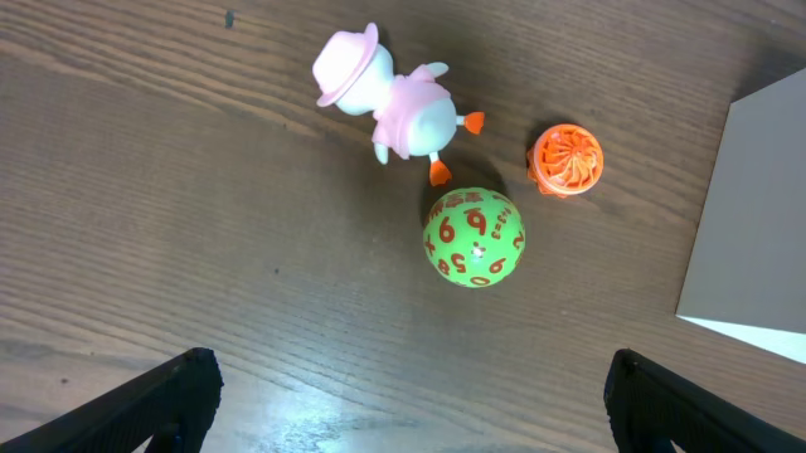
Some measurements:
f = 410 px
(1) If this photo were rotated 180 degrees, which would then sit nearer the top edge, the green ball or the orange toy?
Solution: The green ball.
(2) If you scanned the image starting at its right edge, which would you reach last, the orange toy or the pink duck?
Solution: The pink duck.
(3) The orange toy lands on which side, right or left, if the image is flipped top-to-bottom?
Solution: Right.
